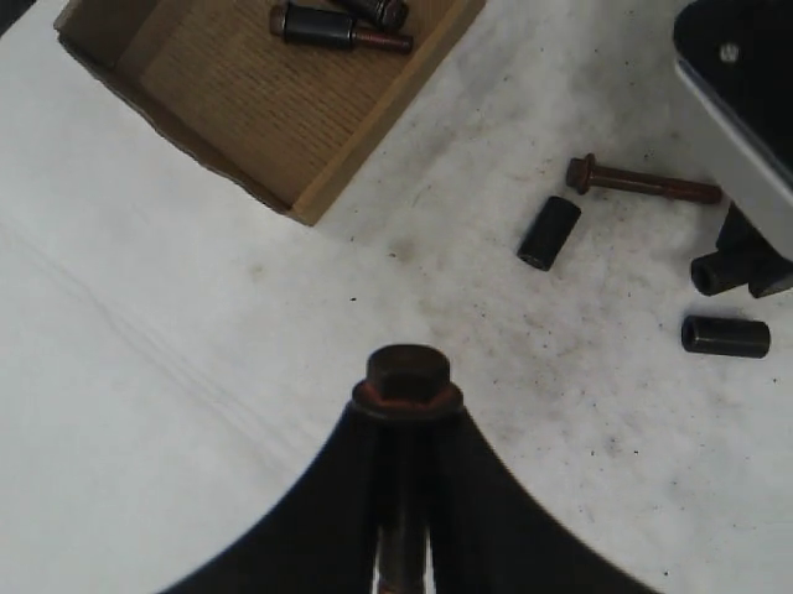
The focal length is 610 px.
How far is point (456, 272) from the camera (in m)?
0.310
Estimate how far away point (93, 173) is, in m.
0.327
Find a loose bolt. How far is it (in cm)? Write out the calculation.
Position in the image: (643, 185)
Opposite edges: (567, 173), (706, 183)
Apparent size = sqrt((706 - 567)**2 + (183 - 173)**2) = 139 px
Real size ~ 6.8 cm
Distance from the camera = focal length * real size / apparent size = 610 * 6.8 / 139 = 29.8 cm
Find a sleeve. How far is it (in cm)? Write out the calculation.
Position in the image: (549, 232)
Opposite edges: (529, 265), (567, 199)
Apparent size = sqrt((567 - 529)**2 + (265 - 199)**2) = 76 px
Real size ~ 3.6 cm
Distance from the camera = focal length * real size / apparent size = 610 * 3.6 / 76 = 28.9 cm
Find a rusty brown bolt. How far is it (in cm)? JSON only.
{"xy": [405, 384], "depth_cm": 10.4}
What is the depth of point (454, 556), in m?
0.083
